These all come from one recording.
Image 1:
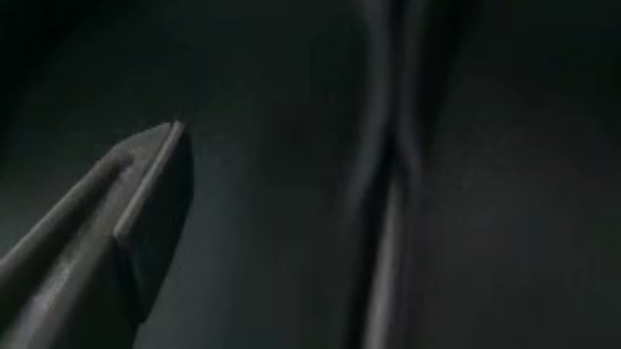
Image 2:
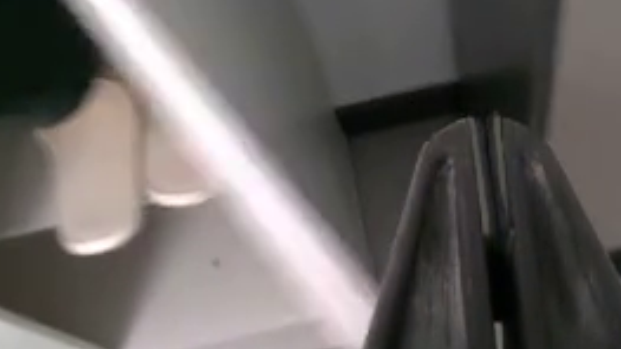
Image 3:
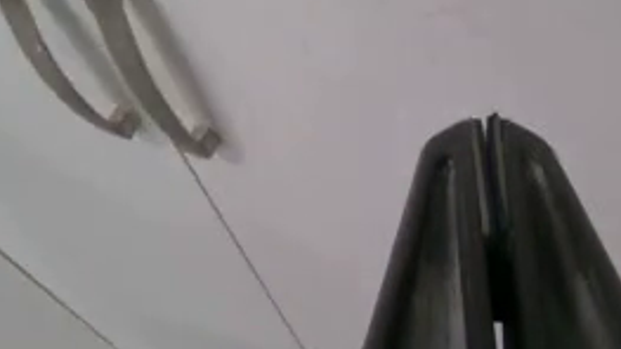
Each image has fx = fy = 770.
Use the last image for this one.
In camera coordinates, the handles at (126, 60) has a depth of 301 mm.
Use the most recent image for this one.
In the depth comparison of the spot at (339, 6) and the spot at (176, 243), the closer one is the spot at (339, 6).
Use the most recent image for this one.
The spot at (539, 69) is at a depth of 240 mm.
